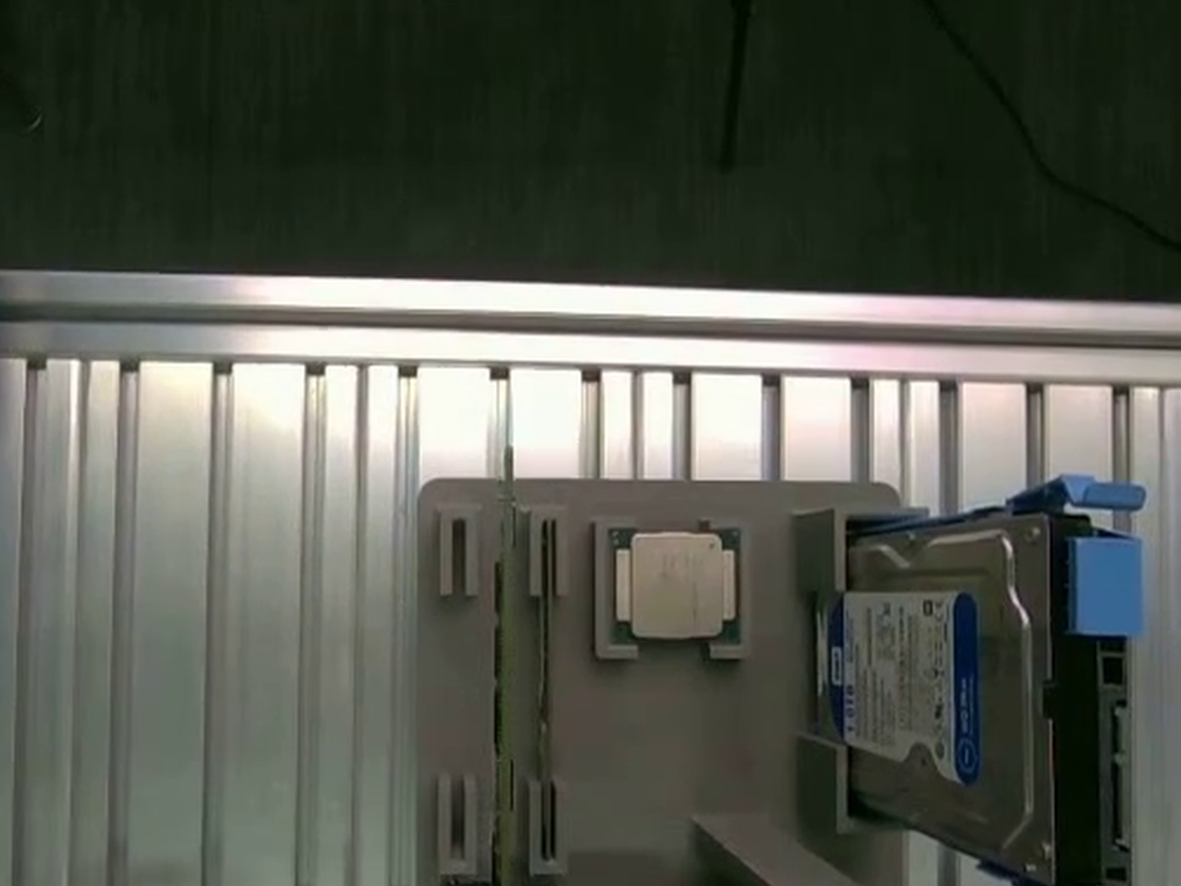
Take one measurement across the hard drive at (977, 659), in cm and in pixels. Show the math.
Physical size ≈ 10.3 cm
Edge pixels: (969, 855), (984, 515)
Size in pixels = √((984 − 969)² + (855 − 515)²) = 340 px
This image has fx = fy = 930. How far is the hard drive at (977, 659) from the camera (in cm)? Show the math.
Distance from the camera = focal length × physical size / size in pixels = 930 × 10.3 / 340 = 28.2 cm
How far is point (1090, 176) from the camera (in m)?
1.303
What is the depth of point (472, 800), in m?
0.375
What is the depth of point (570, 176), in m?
1.256
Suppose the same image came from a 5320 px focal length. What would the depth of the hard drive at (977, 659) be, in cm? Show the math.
Distance from the camera = focal length × physical size / size in pixels = 5320 × 10.3 / 340 = 161.2 cm
